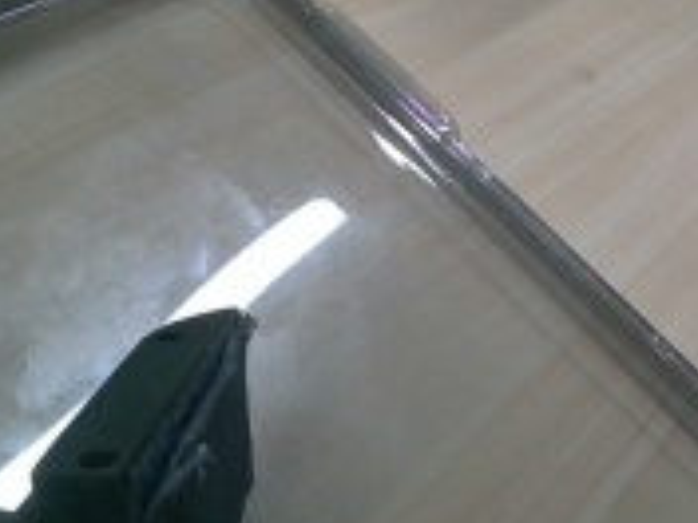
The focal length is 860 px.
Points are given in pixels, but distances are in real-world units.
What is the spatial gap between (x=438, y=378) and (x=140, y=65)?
0.258ft

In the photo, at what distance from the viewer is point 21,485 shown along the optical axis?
12.0cm

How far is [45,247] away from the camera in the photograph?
13.9 cm

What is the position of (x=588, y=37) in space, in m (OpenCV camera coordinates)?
(0.059, -0.055, 0.210)

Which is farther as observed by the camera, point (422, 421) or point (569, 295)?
point (569, 295)

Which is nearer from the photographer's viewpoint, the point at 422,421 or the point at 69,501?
the point at 69,501

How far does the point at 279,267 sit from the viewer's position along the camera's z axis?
0.492 feet

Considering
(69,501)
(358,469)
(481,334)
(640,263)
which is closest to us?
(69,501)

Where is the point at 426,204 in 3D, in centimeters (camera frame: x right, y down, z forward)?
(1.5, -1.1, 16.7)

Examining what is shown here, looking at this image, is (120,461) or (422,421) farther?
(422,421)

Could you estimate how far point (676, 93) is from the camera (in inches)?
8.31

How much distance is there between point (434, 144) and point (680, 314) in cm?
6.2

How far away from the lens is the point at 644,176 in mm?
192

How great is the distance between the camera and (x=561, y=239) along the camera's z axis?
6.80 inches

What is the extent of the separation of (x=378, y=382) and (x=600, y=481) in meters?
0.043

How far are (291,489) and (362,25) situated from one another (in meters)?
0.103

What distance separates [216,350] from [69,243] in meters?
0.059

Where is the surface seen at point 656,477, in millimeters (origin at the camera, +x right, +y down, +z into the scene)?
(56, 39, 150)

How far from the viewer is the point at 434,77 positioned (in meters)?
0.187

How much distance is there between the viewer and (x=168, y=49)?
0.166 meters

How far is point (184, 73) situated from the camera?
165 mm

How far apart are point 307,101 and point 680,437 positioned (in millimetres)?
96

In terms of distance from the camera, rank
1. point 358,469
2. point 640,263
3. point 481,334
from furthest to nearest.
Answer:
point 640,263 → point 481,334 → point 358,469
